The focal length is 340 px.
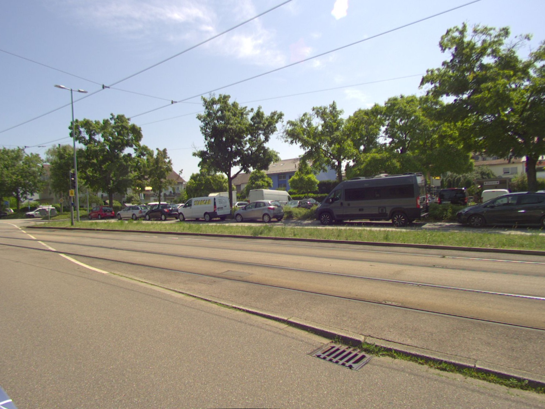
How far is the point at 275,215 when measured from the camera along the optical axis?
23.0 meters

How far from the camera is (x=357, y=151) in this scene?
23.1 meters

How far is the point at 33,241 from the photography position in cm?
1552

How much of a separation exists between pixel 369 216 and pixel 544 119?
8.46m

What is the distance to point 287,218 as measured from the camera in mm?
24736

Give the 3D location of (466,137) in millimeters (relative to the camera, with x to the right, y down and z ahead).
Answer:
(11336, -3807, 20933)

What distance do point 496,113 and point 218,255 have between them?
14.6 metres

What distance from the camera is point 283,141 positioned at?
26004 millimetres

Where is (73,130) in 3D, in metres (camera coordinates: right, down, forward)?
(-23.13, -8.34, 37.81)

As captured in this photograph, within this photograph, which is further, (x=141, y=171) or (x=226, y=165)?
(x=141, y=171)

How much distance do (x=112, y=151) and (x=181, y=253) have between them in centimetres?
3466

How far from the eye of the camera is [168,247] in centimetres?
1142

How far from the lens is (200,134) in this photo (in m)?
27.3

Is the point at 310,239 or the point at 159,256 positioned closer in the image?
the point at 159,256

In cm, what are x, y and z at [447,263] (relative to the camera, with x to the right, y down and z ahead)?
(371, 122, 755)

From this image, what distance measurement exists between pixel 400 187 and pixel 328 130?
19.5 ft

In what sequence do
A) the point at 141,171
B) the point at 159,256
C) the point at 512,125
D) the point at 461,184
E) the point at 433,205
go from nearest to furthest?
the point at 159,256, the point at 512,125, the point at 433,205, the point at 141,171, the point at 461,184

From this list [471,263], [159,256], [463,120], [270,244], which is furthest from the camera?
[463,120]

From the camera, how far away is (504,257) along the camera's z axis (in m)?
8.11

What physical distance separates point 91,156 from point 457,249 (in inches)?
1613

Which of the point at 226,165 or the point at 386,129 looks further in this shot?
the point at 386,129

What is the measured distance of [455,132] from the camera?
19428 millimetres

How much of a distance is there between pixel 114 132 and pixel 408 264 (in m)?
41.8
